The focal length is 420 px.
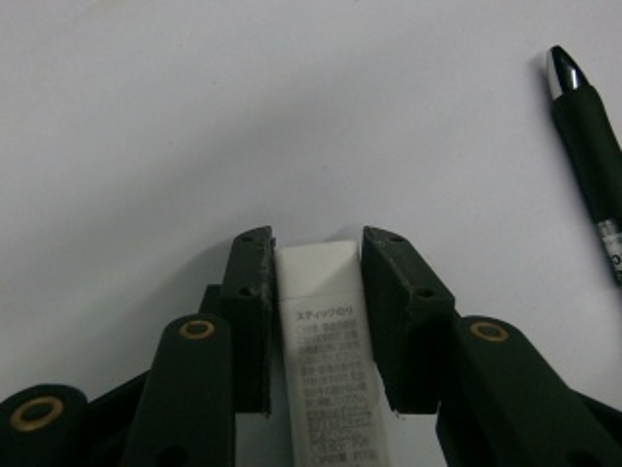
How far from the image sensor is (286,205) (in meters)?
0.120

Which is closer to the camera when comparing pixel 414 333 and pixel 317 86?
pixel 414 333

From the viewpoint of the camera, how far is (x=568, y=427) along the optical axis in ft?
0.173

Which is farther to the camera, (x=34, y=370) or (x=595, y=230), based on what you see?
(x=595, y=230)

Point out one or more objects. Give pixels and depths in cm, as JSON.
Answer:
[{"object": "white glue stick", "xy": [325, 341], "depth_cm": 8.7}]

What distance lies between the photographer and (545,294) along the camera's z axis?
122 millimetres

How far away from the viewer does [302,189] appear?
12.2cm

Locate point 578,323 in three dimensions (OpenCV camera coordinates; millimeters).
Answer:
(73, 25, 121)

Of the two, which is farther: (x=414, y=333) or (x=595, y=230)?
(x=595, y=230)

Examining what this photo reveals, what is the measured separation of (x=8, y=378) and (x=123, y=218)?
0.050 meters

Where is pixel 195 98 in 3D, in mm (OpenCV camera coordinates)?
(-35, -41, 125)

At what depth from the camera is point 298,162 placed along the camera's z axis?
0.123 metres

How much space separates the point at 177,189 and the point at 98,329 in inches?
1.70

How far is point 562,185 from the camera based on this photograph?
5.13 inches

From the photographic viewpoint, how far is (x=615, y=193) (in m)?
0.121

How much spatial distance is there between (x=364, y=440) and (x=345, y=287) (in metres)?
0.030

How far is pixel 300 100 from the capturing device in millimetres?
128

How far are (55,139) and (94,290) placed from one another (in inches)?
1.84
